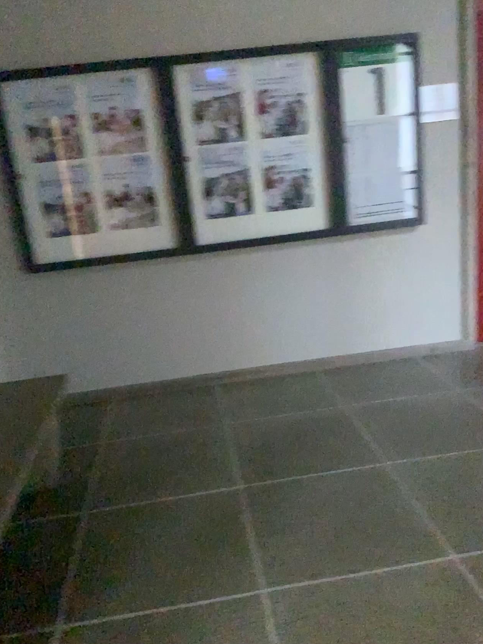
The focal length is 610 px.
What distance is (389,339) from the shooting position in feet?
13.6

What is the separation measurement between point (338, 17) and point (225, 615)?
10.7ft

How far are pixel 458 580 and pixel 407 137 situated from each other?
274 centimetres

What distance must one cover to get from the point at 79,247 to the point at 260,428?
1556 millimetres

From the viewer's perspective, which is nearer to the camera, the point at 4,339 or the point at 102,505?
the point at 102,505

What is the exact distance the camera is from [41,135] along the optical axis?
354 cm

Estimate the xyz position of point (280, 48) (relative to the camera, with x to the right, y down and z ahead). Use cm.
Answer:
(23, -160, 360)

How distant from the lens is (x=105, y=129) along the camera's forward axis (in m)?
3.58

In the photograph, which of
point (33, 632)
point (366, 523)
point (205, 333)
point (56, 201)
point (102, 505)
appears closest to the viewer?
point (33, 632)

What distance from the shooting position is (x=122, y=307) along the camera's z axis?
3.86 metres

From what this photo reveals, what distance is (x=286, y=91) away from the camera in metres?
3.67

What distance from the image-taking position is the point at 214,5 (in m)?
3.50

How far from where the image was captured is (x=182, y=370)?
4.01 meters

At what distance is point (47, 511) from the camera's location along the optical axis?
2.67 metres

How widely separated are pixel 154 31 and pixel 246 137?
2.55ft

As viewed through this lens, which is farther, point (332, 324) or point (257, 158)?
point (332, 324)

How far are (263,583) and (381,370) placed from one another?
2.07 meters

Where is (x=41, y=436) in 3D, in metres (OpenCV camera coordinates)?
(-0.96, 0.55, 2.96)

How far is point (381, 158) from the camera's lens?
3846mm

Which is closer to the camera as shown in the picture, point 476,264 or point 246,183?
point 246,183

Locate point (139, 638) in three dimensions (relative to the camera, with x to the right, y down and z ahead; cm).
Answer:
(-32, 98, 189)

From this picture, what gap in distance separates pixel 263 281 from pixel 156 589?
224cm

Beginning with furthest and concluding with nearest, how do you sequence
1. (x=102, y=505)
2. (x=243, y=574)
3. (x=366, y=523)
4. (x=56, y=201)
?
1. (x=56, y=201)
2. (x=102, y=505)
3. (x=366, y=523)
4. (x=243, y=574)
